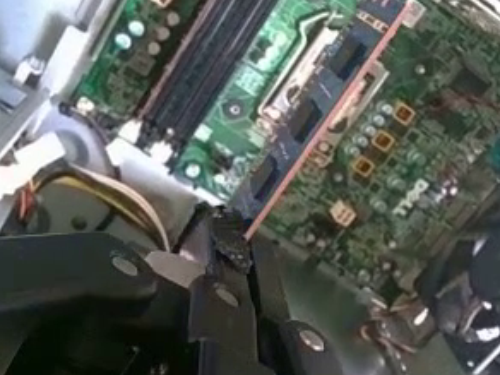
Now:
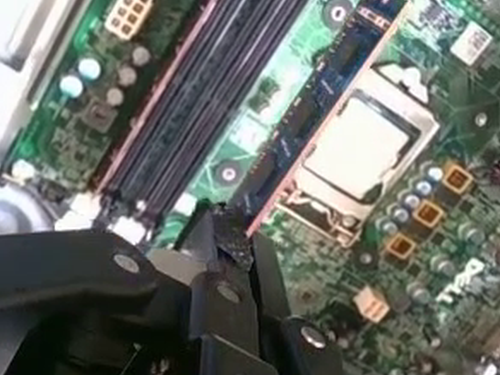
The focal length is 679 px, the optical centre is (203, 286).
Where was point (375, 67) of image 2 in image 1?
[341, 29]
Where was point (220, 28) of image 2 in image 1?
[228, 0]
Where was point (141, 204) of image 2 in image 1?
[170, 131]
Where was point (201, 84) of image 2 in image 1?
[215, 41]
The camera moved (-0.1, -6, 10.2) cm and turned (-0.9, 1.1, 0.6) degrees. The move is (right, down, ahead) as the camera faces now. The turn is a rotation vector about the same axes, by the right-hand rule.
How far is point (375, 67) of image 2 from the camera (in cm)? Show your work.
In image 1: (341, 29)
Lens distortion: small
Without the rotation = (341, 29) rotated by (0.9, -1.1, -0.6) degrees = (326, 16)
Parallax in y = 16 - 67 = -51 px
Pixels from centre = 16 - 286 = -270 px
Depth = (focal length * move down - pixels from centre * move ahead) / parallax = (679 * (-6) - (-270) * 10.2) / (-51) = (-4074 - (-2754)) / (-51) = -1320 / (-51) = 25.9 cm
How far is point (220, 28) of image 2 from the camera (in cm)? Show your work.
In image 1: (228, 0)
Lens distortion: small
Without the rotation = (228, 0) rotated by (0.9, -1.1, -0.6) degrees = (212, -13)
Parallax in y = -13 - 28 = -41 px
Pixels from centre = -13 - 286 = -299 px
Depth = (focal length * move down - pixels from centre * move ahead) / parallax = (679 * (-6) - (-299) * 10.2) / (-41) = (-4074 - (-3049.8)) / (-41) = -1024.2 / (-41) = 25.0 cm
